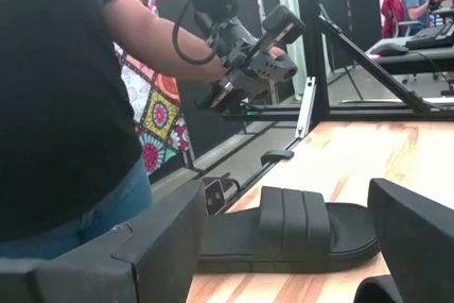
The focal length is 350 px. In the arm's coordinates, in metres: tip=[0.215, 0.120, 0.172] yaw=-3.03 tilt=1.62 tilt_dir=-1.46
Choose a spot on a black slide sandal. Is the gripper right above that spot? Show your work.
Black slide sandal: at (302, 235)
Going straight down, the gripper lands: below the picture
Offset right in the picture ≈ 0.018 m
Offset up in the picture ≈ 0.210 m
Picture right, in the arm's axes = (cos(yaw), sin(yaw)) = (cos(-3.03), sin(-3.03)) = (-0.994, -0.111)
Picture up, in the arm's axes = (-sin(yaw), cos(yaw)) = (0.111, -0.994)
Move = offset right × picture right + offset up × picture up = 0.018 × (-0.994, -0.111) + 0.210 × (0.111, -0.994) = (0.005, -0.211) m
Goal = tip + move = (0.215, 0.120) + (0.005, -0.211) = (0.220, -0.091) m
Distance to move = √(0.005² + (-0.211)²) = 0.211 m
Lined up (within 0.02 m)? 0.211 ≥ 0.02, so no
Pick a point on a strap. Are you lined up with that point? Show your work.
Strap: at (293, 211)
Going straight down, the gripper lands: below the picture
Offset right in the picture ≈ 0.011 m
Offset up in the picture ≈ 0.245 m
Picture right, in the arm's axes = (cos(yaw), sin(yaw)) = (cos(-3.03), sin(-3.03)) = (-0.994, -0.111)
Picture up, in the arm's axes = (-sin(yaw), cos(yaw)) = (0.111, -0.994)
Move = offset right × picture right + offset up × picture up = 0.011 × (-0.994, -0.111) + 0.245 × (0.111, -0.994) = (0.016, -0.245) m
Goal = tip + move = (0.215, 0.120) + (0.016, -0.245) = (0.231, -0.125) m
Distance to move = √(0.016² + (-0.245)²) = 0.246 m
Lined up (within 0.02 m)? 0.246 ≥ 0.02, so no
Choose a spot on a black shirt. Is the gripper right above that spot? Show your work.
Black shirt: at (27, 141)
Going straight down, the gripper lands: below the picture
Offset right in the picture ≈ -0.316 m
Offset up in the picture ≈ 0.315 m
Picture right, in the arm's axes = (cos(yaw), sin(yaw)) = (cos(-3.03), sin(-3.03)) = (-0.994, -0.111)
Picture up, in the arm's axes = (-sin(yaw), cos(yaw)) = (0.111, -0.994)
Move = offset right × picture right + offset up × picture up = -0.316 × (-0.994, -0.111) + 0.315 × (0.111, -0.994) = (0.349, -0.278) m
Goal = tip + move = (0.215, 0.120) + (0.349, -0.278) = (0.564, -0.158) m
Distance to move = √(0.349² + (-0.278)²) = 0.446 m
Lined up (within 0.02 m)? 0.446 ≥ 0.02, so no
